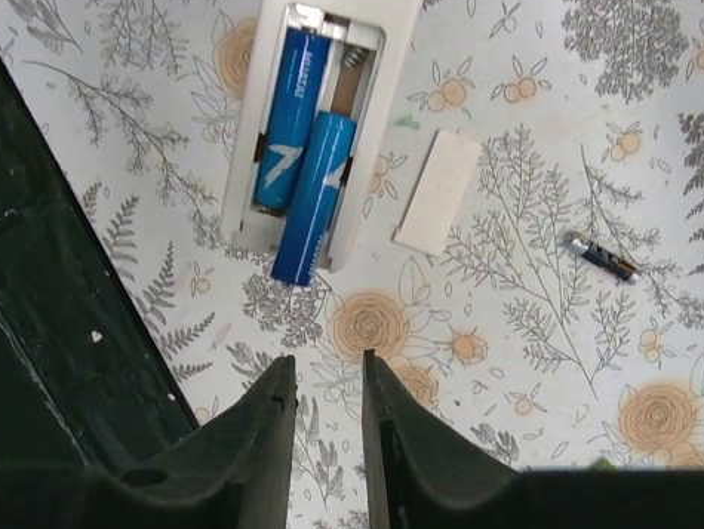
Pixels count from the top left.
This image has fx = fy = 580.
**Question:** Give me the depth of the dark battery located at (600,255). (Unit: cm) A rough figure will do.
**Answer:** 30

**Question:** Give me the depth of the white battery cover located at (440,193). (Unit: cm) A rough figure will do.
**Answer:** 30

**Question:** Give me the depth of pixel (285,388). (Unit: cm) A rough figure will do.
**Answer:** 12

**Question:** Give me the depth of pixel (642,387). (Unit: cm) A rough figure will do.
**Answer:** 32

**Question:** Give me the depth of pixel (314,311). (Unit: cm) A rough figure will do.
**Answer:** 31

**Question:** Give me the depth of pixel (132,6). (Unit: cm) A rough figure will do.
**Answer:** 28

